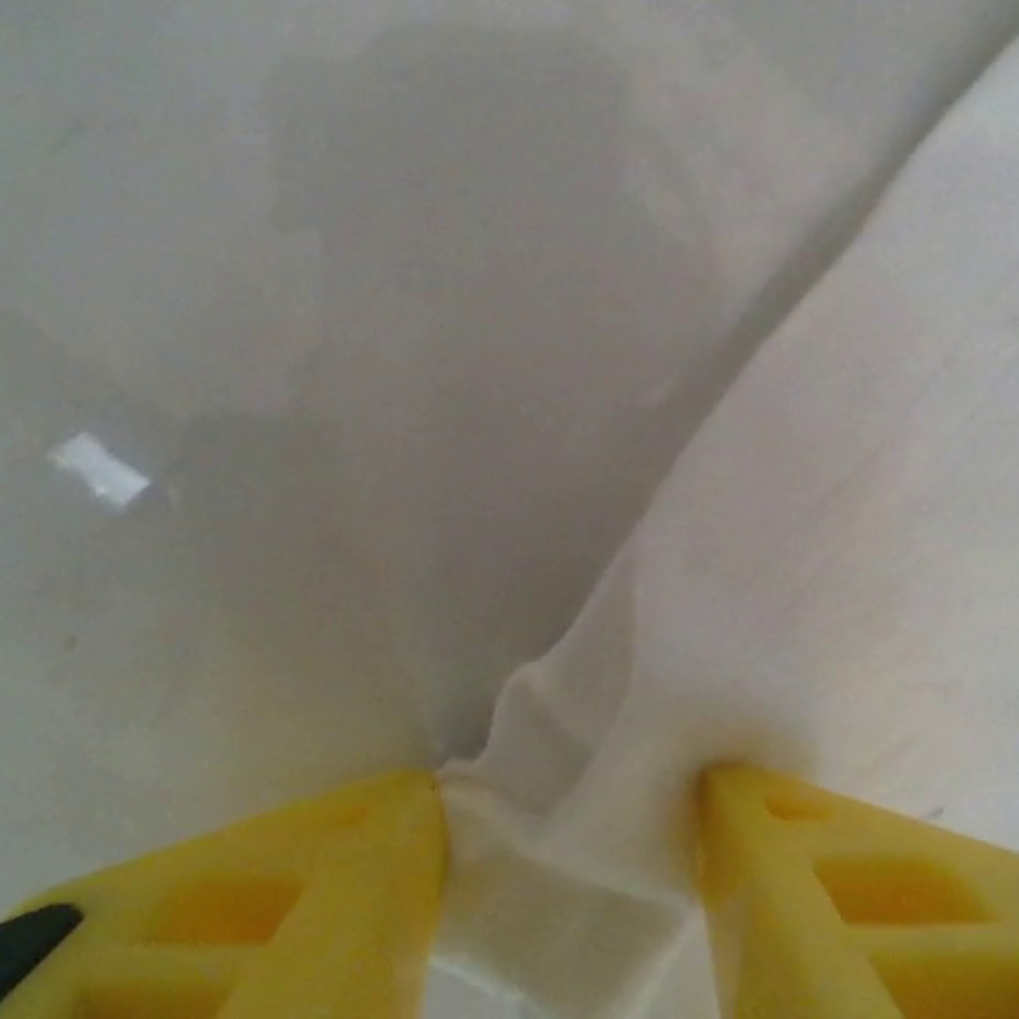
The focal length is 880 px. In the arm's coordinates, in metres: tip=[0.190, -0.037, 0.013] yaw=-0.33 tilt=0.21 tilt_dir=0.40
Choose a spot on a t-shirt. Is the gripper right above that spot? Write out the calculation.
T-shirt: pixel (950, 507)
Going straight down, the gripper lands at: (566, 809)
Gap right in the image ~ 0.039 m
Gap up in the image ~ 0.032 m
Image right, in the arm's axes = (cos(yaw), sin(yaw)) = (cos(-0.33), sin(-0.33)) = (0.946, -0.324)
Image up, in the arm's axes = (-sin(yaw), cos(yaw)) = (0.324, 0.946)
Move = gap right * image right + gap up * image up = 0.039 * (0.946, -0.324) + 0.032 * (0.324, 0.946) = (0.047, 0.018) m
New position = tip + move = (0.190, -0.037) + (0.047, 0.018) = (0.237, -0.019) m
Length of the move = sqrt(0.047**2 + 0.018**2) = 0.050 m
Lined up (within 0.02 m)? 0.050 >= 0.02, so no
